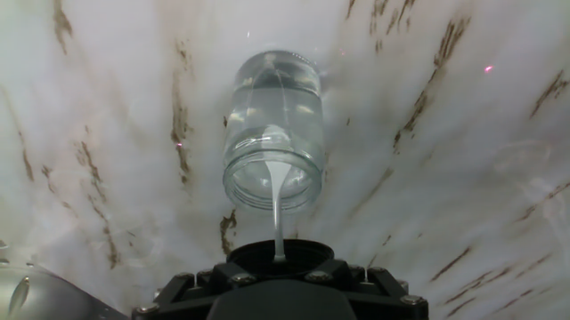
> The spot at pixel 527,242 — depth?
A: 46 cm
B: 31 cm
A
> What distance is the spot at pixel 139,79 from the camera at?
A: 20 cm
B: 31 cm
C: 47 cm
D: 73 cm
B
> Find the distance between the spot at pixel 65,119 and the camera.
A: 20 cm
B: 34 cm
B
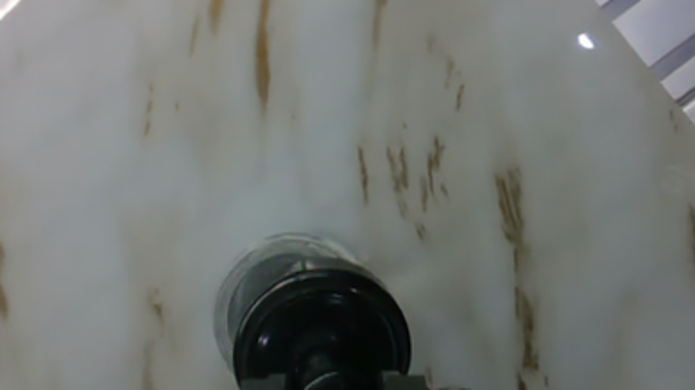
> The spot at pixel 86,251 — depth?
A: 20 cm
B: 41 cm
B
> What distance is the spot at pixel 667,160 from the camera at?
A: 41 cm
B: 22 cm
A
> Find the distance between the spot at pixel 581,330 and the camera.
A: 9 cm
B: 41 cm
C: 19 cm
B
